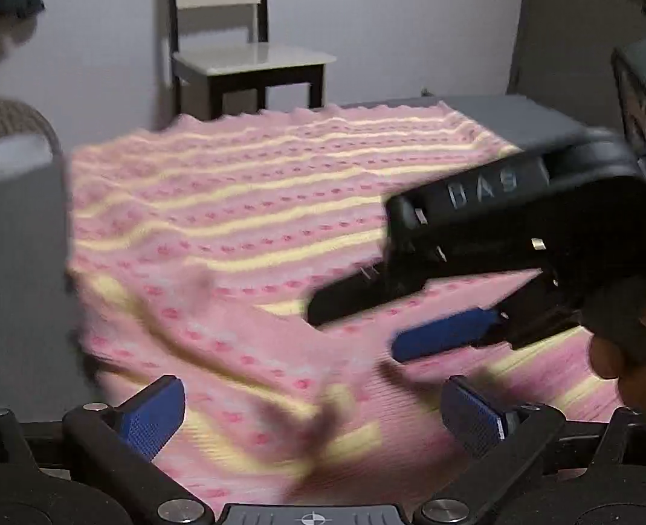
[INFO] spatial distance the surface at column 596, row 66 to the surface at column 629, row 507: 267.2 centimeters
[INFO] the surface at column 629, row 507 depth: 5.2 centimeters
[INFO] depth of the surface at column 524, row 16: 222.8 centimeters
